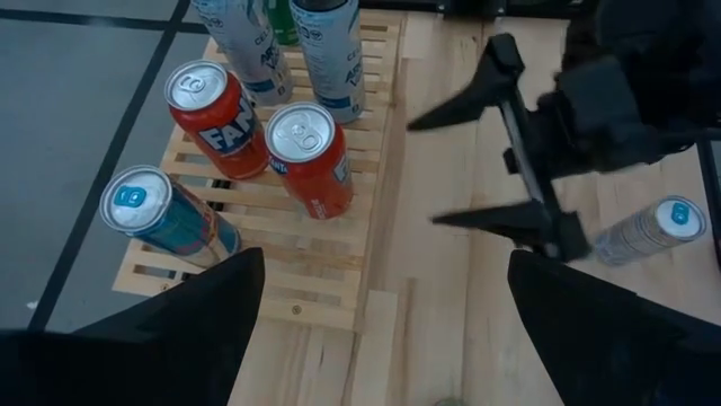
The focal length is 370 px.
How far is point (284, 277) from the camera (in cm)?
36.2
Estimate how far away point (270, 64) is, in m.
0.383
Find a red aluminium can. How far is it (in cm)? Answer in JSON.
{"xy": [211, 108], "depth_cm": 29.9}
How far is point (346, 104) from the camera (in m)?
0.386
